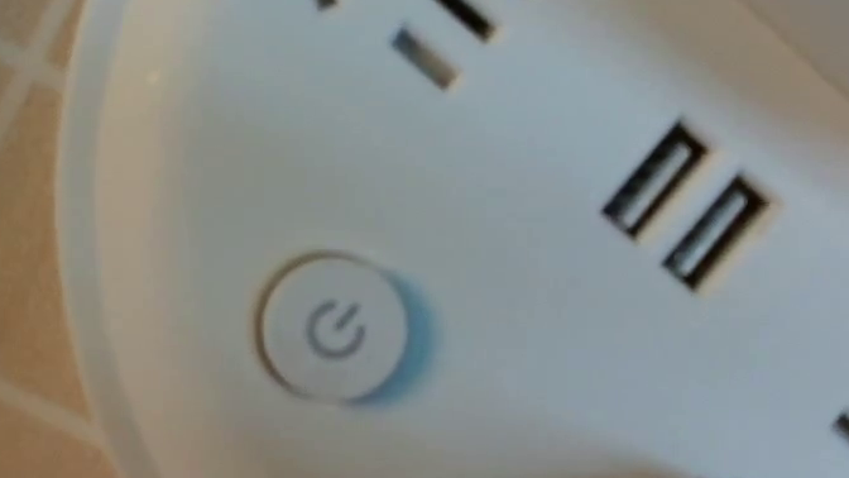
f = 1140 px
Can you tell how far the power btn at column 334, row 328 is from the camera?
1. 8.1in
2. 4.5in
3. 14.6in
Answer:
2
